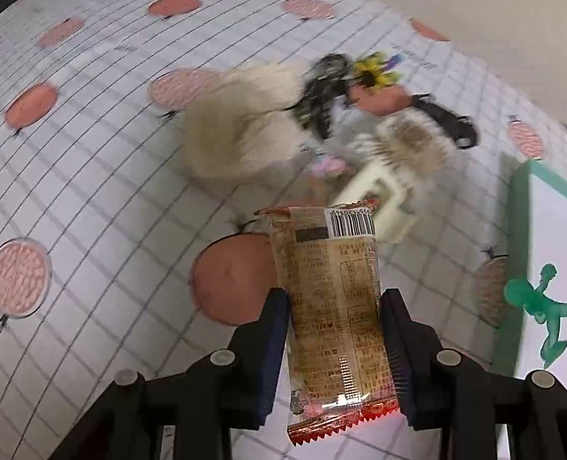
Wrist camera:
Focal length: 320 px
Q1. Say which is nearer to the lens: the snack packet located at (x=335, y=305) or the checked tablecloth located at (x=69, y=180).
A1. The snack packet is the nearer one.

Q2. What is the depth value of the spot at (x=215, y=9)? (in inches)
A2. That's 12.7 in.

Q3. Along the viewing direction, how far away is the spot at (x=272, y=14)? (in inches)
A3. That's 12.9 in.

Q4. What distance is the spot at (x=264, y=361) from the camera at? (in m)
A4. About 0.081 m from the camera.

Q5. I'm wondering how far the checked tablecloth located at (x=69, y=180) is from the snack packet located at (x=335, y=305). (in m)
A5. 0.220 m or so.

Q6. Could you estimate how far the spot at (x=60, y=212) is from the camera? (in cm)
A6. Maybe 20.0 cm.

